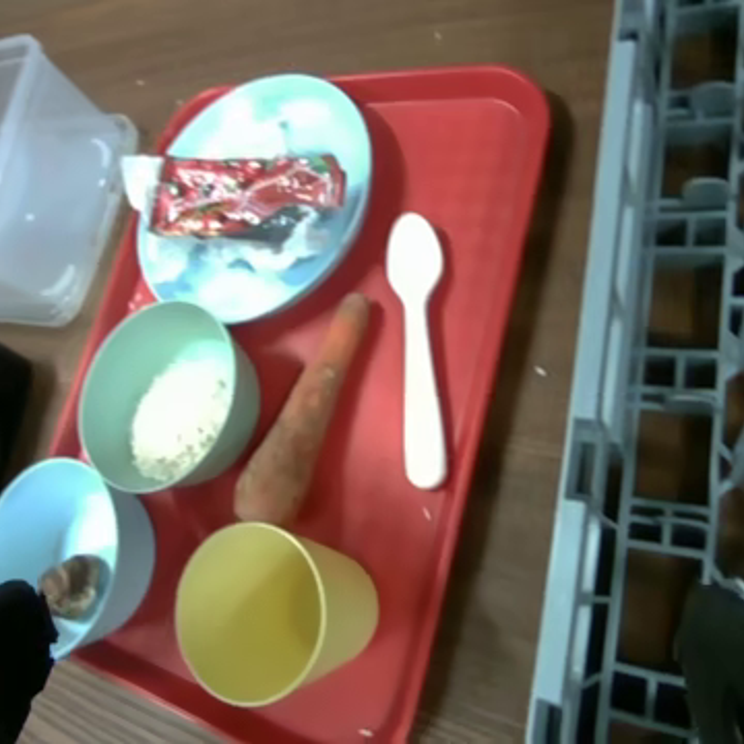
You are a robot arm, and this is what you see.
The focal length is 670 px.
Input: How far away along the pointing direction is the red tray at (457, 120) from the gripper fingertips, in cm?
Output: approximately 37.5 cm
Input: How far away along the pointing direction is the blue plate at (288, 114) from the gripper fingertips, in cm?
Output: approximately 41.0 cm
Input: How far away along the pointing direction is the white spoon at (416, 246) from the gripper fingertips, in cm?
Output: approximately 31.6 cm
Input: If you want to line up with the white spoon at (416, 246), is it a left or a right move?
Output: right
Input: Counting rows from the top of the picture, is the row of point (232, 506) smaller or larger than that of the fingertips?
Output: smaller
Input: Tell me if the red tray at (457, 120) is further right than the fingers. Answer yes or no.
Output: yes
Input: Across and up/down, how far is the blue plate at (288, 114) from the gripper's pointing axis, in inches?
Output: left 2.1 in, up 1.6 in
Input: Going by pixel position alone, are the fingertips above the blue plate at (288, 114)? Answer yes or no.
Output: no
